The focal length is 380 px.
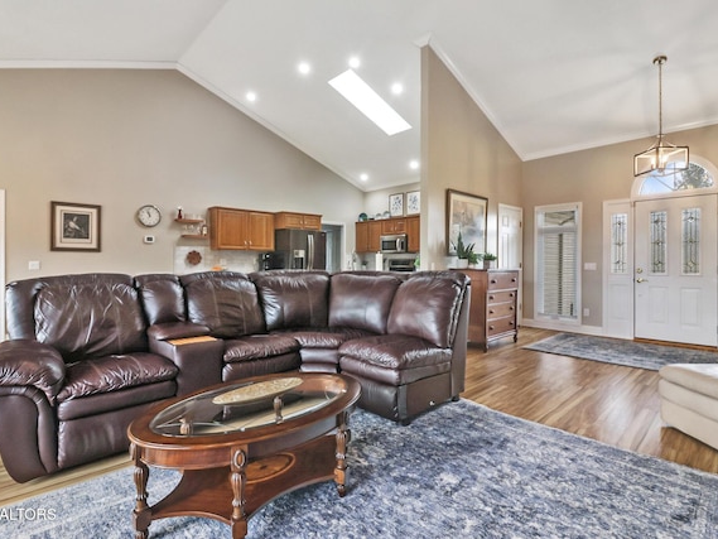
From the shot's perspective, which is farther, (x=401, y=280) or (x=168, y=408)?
(x=401, y=280)

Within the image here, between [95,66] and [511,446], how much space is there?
659 centimetres

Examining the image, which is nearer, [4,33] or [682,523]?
[682,523]

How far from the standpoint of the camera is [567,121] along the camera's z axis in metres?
5.58

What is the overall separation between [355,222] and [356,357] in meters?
5.86

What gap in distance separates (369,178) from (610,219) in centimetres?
440

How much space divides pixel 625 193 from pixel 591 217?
1.77 ft

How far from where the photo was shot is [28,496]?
5.75 ft

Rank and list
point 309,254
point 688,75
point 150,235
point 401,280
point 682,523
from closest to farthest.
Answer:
point 682,523, point 401,280, point 688,75, point 150,235, point 309,254

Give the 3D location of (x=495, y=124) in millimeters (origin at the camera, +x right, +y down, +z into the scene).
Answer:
(2103, -2251, 5893)

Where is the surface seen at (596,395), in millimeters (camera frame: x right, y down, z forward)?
(2047, 1091, 3322)

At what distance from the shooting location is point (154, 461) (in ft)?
4.34

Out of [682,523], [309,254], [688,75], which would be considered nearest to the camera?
[682,523]

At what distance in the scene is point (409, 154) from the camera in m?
6.90

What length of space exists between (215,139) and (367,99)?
104 inches

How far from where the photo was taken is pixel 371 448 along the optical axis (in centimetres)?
223

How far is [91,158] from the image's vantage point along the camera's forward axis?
16.8ft

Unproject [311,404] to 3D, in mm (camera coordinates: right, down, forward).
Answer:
(-228, 636, 1760)

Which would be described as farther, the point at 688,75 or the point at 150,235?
the point at 150,235

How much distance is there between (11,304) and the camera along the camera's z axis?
2.34 m

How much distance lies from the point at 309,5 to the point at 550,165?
15.0ft

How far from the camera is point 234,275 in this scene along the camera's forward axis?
136 inches

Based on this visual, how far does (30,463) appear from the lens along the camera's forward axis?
72.7 inches
